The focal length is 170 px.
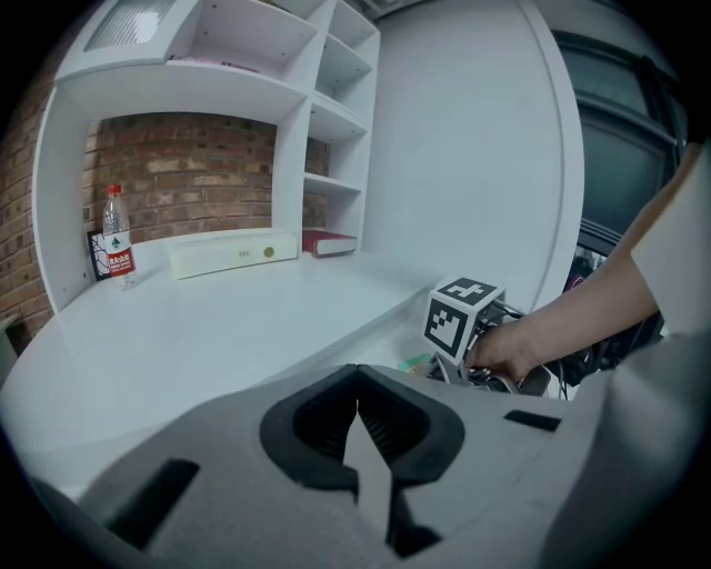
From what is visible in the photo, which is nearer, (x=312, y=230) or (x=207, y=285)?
(x=207, y=285)

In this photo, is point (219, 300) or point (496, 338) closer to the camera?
point (496, 338)

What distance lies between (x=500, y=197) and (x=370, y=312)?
78.5 cm

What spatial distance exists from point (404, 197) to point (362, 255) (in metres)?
0.479

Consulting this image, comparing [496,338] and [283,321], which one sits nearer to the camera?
[496,338]

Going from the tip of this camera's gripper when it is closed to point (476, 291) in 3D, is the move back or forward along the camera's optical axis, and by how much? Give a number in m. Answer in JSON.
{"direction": "forward", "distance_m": 0.055}

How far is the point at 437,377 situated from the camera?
186 millimetres

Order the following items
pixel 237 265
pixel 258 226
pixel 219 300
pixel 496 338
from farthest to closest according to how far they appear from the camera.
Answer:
pixel 258 226, pixel 237 265, pixel 219 300, pixel 496 338

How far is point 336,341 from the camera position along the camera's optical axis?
0.182 meters

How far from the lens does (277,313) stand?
0.219 metres

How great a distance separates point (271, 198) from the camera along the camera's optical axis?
25.83 inches

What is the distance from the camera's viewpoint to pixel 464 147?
22.26 inches

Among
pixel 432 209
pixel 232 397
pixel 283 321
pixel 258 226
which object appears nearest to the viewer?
pixel 232 397

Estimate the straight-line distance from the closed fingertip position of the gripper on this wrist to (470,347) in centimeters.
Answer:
12.5

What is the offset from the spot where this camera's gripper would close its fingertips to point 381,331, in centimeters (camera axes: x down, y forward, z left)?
(5.2, 24.7, -5.0)

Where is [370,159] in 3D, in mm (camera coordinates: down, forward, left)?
(-788, 920, -97)

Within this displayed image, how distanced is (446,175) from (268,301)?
2.946ft

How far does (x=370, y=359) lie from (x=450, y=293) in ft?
0.702

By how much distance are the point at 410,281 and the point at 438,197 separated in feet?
1.964

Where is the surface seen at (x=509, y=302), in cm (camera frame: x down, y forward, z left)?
(8.8, 60.7, -70.4)

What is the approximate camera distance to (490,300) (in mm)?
148

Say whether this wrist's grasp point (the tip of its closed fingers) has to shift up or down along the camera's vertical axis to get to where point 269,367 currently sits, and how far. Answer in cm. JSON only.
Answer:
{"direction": "down", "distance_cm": 2.5}

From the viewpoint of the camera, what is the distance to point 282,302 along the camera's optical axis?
0.816ft

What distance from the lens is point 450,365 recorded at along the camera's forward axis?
0.163m

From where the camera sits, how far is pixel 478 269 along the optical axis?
67.8cm

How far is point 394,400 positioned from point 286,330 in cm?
15.7

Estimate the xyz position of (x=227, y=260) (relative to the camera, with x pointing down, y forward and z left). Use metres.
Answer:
(-0.056, 0.345, 0.307)
